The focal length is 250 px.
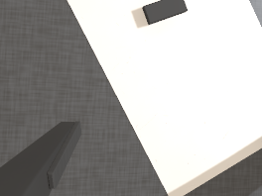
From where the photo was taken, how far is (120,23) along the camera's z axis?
1.233ft

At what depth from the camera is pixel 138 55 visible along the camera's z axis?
38.6cm

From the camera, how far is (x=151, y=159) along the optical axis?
0.416m

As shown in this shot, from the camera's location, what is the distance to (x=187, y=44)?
0.387 metres

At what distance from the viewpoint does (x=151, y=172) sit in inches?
16.56

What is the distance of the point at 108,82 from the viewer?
0.392m
